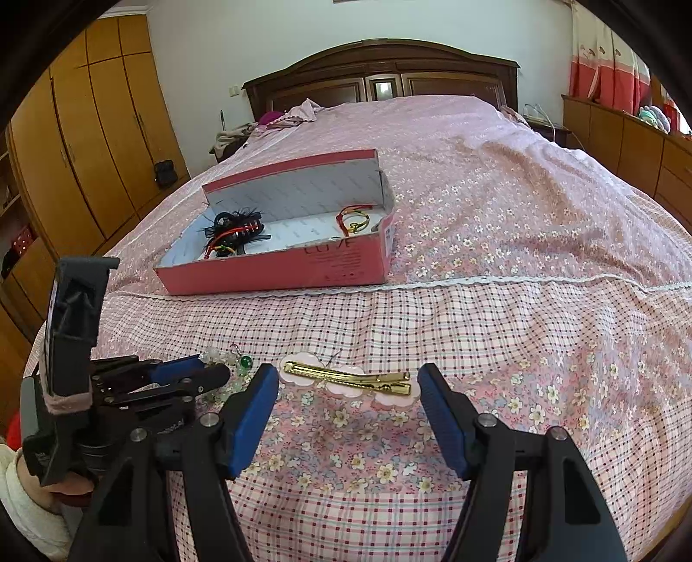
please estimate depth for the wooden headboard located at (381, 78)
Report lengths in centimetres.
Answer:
It's 134.5 centimetres away.
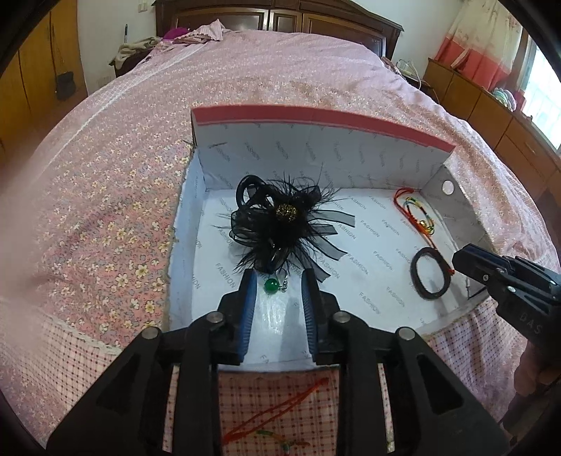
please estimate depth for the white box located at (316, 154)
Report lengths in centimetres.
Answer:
It's 18.9 centimetres away.
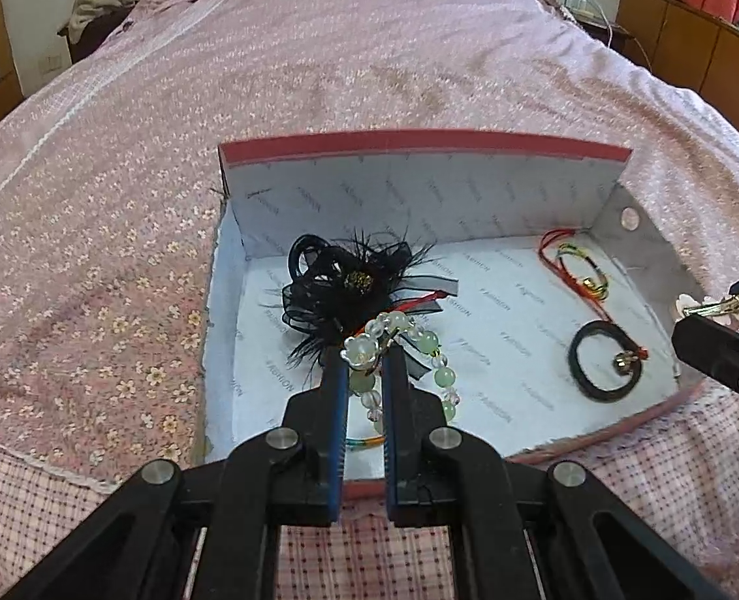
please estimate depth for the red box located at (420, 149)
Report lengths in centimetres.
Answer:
It's 21.6 centimetres away.
